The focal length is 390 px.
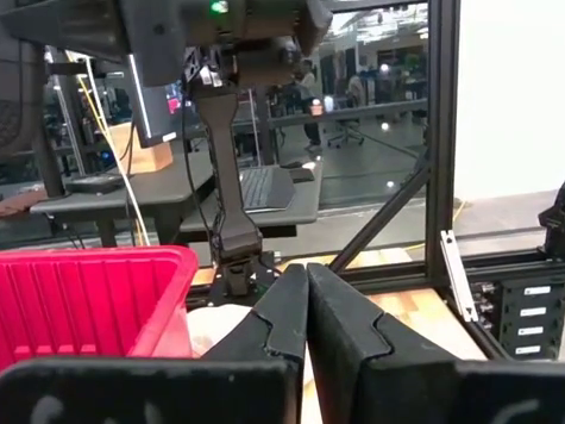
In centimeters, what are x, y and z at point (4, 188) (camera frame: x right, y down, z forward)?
(-165.0, -13.8, 220.6)

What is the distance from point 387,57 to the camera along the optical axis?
353.3 centimetres

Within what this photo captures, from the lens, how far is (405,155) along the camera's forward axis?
12.437ft

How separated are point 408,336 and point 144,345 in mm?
300

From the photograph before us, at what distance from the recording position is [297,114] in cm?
363.7

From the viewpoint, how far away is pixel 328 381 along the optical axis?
83 mm

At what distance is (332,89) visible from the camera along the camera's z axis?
11.768 ft

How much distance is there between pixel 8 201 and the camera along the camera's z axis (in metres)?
1.921

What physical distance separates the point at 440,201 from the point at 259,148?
303.4 centimetres

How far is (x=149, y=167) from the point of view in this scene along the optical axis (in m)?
1.264

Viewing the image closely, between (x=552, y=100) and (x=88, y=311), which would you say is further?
(x=552, y=100)

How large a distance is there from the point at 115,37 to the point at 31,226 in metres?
3.154

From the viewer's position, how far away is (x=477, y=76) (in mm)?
3192

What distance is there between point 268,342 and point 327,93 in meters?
3.729

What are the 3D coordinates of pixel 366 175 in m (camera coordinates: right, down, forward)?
(0.828, -0.358, 3.834)

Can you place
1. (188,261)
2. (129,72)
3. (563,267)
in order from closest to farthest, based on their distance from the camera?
(188,261)
(563,267)
(129,72)

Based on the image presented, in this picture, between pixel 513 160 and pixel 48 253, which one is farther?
pixel 513 160

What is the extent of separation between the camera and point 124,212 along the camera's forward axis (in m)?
0.990

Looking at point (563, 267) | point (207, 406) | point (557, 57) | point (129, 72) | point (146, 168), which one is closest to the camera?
point (207, 406)

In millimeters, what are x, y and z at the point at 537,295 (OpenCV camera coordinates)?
(464, 153, 711)

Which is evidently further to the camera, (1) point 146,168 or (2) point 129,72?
(1) point 146,168

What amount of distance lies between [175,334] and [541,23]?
374.5 centimetres

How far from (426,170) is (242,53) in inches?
16.11
